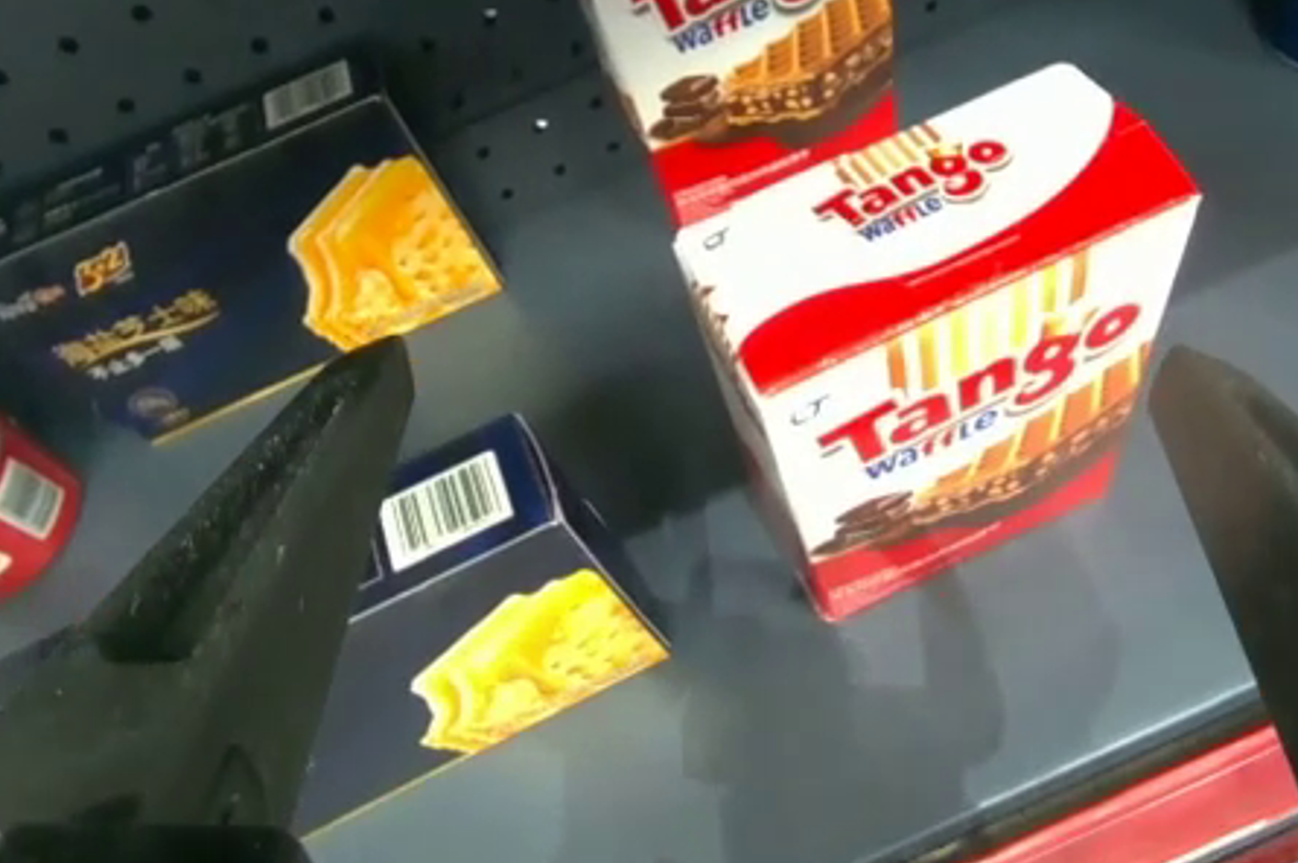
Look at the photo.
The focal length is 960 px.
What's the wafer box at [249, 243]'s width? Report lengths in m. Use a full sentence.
Edge to edge, the wafer box at [249, 243] spans 0.111 m.
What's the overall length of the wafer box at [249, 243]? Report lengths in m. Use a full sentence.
Measured along its longest side, the wafer box at [249, 243] is about 0.159 m.
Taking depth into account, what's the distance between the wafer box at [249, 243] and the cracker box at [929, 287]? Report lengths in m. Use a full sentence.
distance from the wafer box at [249, 243] to the cracker box at [929, 287] is roughly 0.255 m
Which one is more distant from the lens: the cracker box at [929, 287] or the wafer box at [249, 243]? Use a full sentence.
Out of the cracker box at [929, 287] and the wafer box at [249, 243], the one further from the camera is the wafer box.
